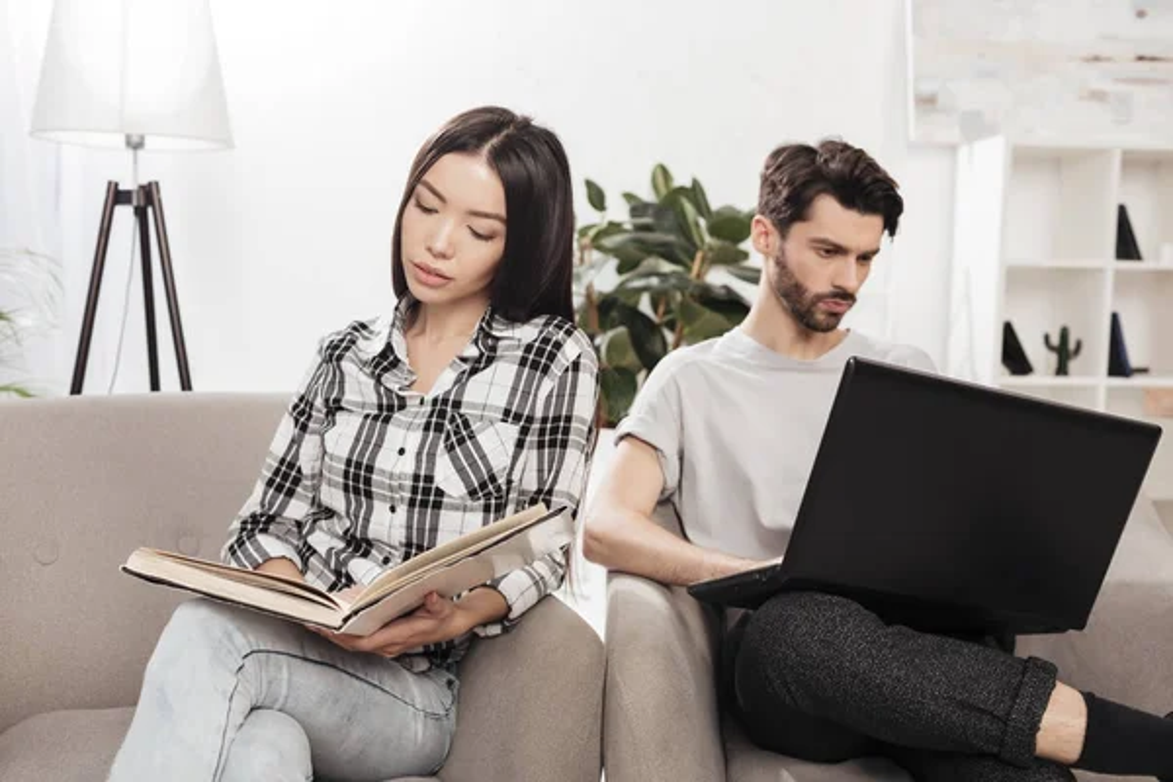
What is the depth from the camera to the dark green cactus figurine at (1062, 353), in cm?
318.0
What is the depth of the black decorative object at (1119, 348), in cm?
315.3
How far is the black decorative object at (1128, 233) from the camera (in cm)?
315.8
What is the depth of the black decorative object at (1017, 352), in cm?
313.3
